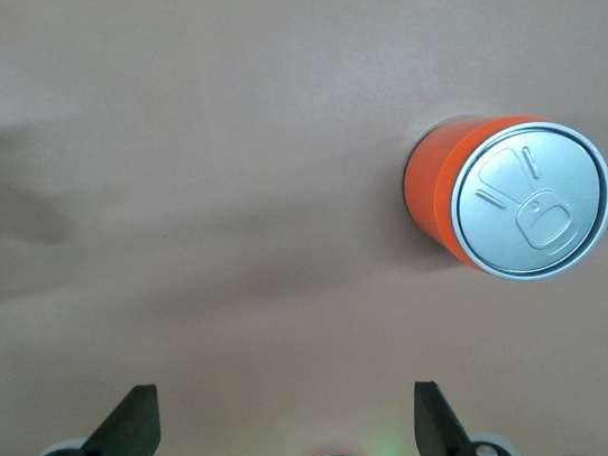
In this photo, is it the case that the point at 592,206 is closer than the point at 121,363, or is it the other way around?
the point at 592,206

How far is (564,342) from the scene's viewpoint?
0.674 metres

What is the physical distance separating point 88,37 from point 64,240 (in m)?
0.297

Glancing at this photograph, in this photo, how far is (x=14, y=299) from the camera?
0.693 meters

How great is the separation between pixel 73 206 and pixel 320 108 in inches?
15.56

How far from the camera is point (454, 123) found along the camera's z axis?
557 millimetres

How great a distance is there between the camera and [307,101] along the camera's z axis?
0.608 metres

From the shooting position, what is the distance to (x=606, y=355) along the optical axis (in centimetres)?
67.6

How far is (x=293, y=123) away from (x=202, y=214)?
0.623 feet

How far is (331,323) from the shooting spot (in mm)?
683

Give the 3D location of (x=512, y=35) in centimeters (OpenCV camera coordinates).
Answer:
(28.2, -26.2, 57.8)

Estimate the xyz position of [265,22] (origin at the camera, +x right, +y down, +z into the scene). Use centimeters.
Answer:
(-5.2, -27.7, 58.8)

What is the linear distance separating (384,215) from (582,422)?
49.4cm

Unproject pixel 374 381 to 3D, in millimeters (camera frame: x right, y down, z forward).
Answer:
(115, 251, 703)

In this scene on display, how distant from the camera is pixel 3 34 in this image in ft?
1.983

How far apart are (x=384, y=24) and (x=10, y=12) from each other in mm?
507

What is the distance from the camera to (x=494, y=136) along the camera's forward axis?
1.372 ft

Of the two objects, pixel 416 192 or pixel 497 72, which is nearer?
pixel 416 192

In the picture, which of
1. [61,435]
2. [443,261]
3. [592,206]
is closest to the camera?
[592,206]

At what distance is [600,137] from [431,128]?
243mm

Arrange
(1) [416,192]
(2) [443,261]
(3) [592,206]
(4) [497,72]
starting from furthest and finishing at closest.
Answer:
(2) [443,261] → (4) [497,72] → (1) [416,192] → (3) [592,206]

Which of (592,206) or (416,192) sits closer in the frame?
(592,206)

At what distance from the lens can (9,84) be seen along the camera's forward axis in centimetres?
61.9
